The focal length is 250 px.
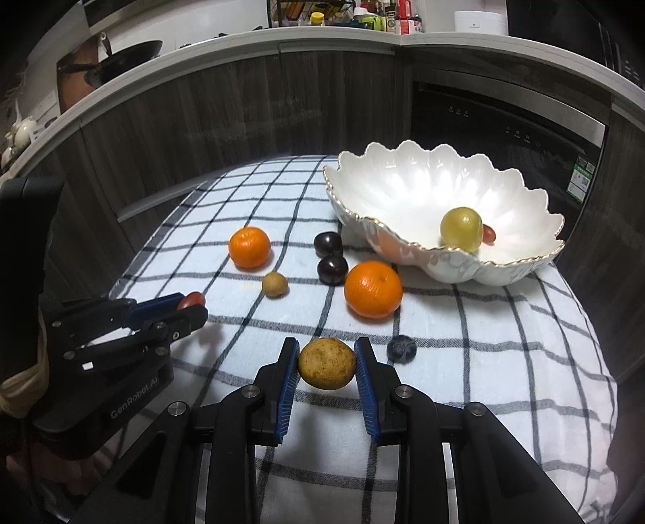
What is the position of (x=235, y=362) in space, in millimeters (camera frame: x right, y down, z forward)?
(-69, 66, 175)

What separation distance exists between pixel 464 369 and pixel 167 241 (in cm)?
37.2

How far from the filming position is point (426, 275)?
0.748ft

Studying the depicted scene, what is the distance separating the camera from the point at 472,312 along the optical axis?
190 millimetres

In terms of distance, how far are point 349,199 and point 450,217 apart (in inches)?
4.61

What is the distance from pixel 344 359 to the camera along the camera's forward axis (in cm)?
10.2

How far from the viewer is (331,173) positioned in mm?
262

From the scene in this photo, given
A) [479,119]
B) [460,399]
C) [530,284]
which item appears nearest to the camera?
[460,399]

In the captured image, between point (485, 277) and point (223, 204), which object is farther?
point (223, 204)

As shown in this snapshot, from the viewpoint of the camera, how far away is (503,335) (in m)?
0.17

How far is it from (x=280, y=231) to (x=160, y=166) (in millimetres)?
534

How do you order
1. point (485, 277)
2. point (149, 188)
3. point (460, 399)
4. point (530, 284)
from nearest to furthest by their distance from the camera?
point (460, 399) → point (485, 277) → point (530, 284) → point (149, 188)

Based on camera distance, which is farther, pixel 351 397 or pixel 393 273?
pixel 393 273

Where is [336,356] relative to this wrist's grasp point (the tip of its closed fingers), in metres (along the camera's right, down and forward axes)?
(0.004, -0.003, -0.028)

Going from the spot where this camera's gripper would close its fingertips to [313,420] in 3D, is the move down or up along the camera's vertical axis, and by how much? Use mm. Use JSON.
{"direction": "down", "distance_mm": 56}

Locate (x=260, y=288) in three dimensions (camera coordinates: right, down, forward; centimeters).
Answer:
(-6.2, 1.1, 23.0)

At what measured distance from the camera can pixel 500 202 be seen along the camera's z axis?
10.72 inches

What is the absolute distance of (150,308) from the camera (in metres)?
0.14

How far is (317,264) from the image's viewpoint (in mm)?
230

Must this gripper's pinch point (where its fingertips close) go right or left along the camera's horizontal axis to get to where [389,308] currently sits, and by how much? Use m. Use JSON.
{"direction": "right", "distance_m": 0.046}

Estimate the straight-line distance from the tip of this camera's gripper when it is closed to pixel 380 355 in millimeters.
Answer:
63

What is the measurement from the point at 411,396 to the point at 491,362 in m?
0.14

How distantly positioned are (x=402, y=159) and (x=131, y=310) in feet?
1.25

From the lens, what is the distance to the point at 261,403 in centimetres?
7.0

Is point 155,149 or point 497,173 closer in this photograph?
point 497,173

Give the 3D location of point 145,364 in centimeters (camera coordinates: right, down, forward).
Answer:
(-8.2, 4.0, 8.6)

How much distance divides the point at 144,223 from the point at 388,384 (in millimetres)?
807
